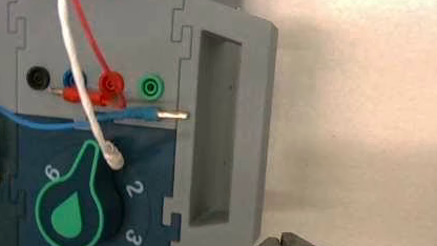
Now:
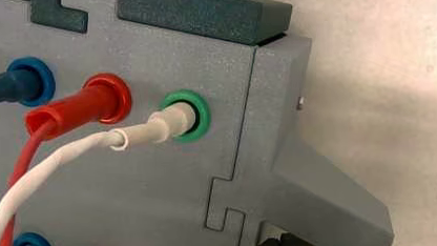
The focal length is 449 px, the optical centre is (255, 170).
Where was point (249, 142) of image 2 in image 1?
out of view
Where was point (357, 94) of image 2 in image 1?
[278, 11]
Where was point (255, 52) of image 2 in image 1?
out of view
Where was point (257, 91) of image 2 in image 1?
out of view
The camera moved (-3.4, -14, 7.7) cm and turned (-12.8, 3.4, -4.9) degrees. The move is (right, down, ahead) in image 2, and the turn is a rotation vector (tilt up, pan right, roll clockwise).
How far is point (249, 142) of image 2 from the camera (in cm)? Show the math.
Match in image 1: out of view, so can't triangulate
Depth by eye: about 12.3 cm
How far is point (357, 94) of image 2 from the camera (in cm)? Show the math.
Match in image 1: (278, 11)
Lens distortion: small
Without the rotation = (278, 11) rotated by (12.8, -3.4, 4.9) degrees = (272, -111)
Disparity in y = -111 - 94 = -205 px
Pixels from centre = -111 - 170 = -281 px
Depth = (focal length * move down - pixels from centre * move ahead) / disparity = (449 * (-14) - (-281) * 7.7) / (-205) = (-6286 - (-2163.7)) / (-205) = -4122.3 / (-205) = 20.1 cm
